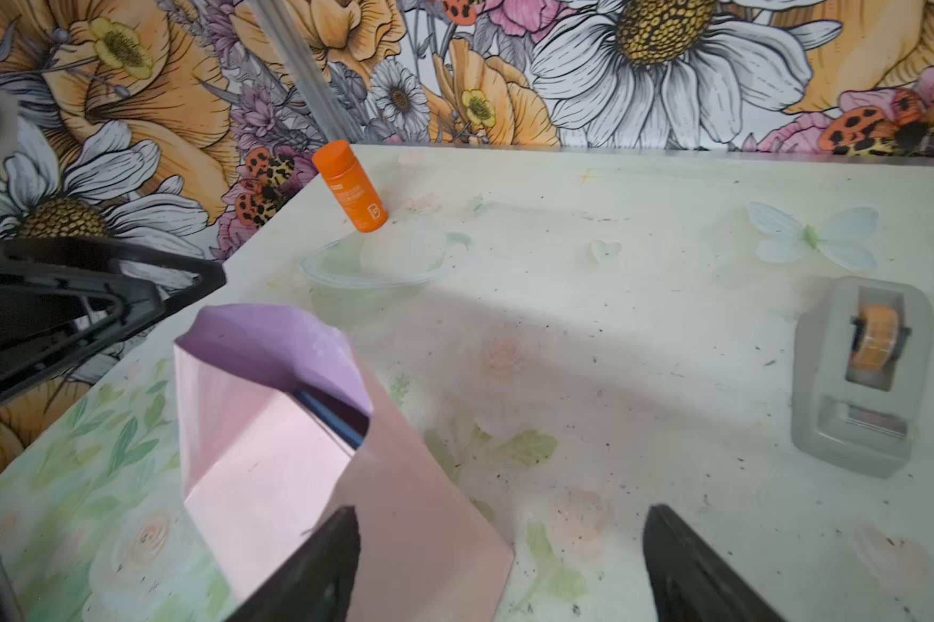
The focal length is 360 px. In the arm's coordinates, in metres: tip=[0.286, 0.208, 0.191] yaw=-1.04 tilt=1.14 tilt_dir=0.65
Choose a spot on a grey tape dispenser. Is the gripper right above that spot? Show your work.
Grey tape dispenser: at (863, 370)
Where the gripper would land: (570, 579)
Error right in the image ≈ 0.205 m
Error up in the image ≈ 0.098 m
Image right, in the arm's axes = (cos(yaw), sin(yaw)) = (cos(-1.04), sin(-1.04)) = (0.506, -0.862)
Image up, in the arm's axes = (-sin(yaw), cos(yaw)) = (0.862, 0.506)
Move = error right · image right + error up · image up = 0.205 · (0.506, -0.862) + 0.098 · (0.862, 0.506) = (0.188, -0.127) m
Target = tip + move = (0.286, 0.208) + (0.188, -0.127) = (0.474, 0.081) m
Distance to move = √(0.188² + (-0.127)²) = 0.227 m
Lined up (within 0.02 m)? 0.227 ≥ 0.02, so no
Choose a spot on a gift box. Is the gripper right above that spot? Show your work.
Gift box: at (331, 416)
Where the gripper would land: (570, 579)
Error right in the image ≈ -0.109 m
Error up in the image ≈ 0.064 m
Image right, in the arm's axes = (cos(yaw), sin(yaw)) = (cos(-1.04), sin(-1.04)) = (0.506, -0.862)
Image up, in the arm's axes = (-sin(yaw), cos(yaw)) = (0.862, 0.506)
Move = error right · image right + error up · image up = -0.109 · (0.506, -0.862) + 0.064 · (0.862, 0.506) = (0.000, 0.126) m
Target = tip + move = (0.286, 0.208) + (0.000, 0.126) = (0.286, 0.334) m
Distance to move = √(0.000² + 0.126²) = 0.126 m
Lined up (within 0.02 m)? 0.126 ≥ 0.02, so no
